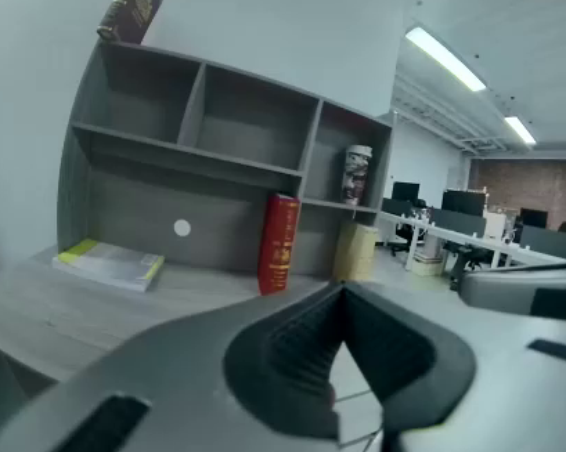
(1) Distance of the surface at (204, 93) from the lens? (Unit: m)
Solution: 0.48 m.
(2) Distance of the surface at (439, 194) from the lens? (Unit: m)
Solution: 3.65 m.
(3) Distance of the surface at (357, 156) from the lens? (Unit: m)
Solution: 0.58 m.
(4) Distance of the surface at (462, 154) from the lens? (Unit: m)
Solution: 3.55 m.
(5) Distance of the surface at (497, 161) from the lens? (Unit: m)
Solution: 3.10 m.
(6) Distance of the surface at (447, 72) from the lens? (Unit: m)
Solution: 1.59 m.
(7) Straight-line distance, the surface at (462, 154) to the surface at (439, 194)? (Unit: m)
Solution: 1.35 m.
